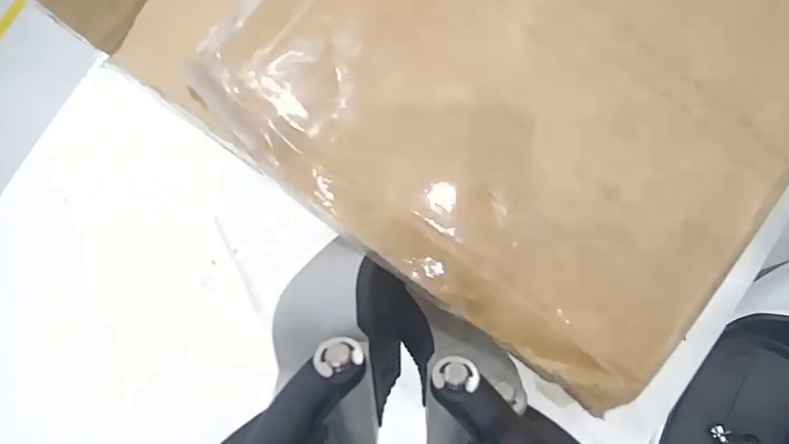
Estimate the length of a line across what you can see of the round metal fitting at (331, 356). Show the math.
Real size ≈ 1.0 cm
Opposite edges: (314, 364), (359, 345)
Size in pixels = √((359 - 314)² + (364 - 345)²) = 49 px
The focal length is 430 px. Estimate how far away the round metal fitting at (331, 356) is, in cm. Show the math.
Distance = focal length × real size / size in pixels = 430 × 1.0 / 49 = 8.8 cm
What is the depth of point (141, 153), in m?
0.39
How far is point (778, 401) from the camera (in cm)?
52.7
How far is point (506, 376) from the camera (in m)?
0.09
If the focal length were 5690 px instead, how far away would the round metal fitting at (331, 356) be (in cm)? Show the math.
Distance = focal length × real size / size in pixels = 5690 × 1.0 / 49 = 116.1 cm
